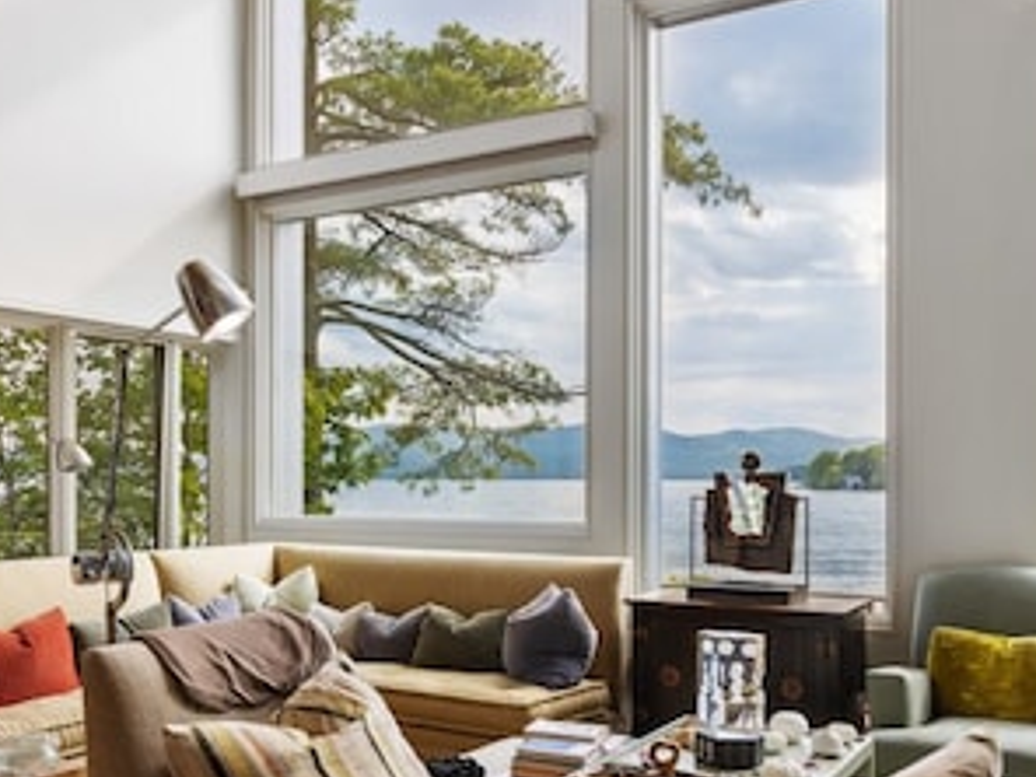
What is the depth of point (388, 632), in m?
4.988
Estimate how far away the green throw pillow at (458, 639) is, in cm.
479.3
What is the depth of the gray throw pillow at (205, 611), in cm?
456.8
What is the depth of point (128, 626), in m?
4.285
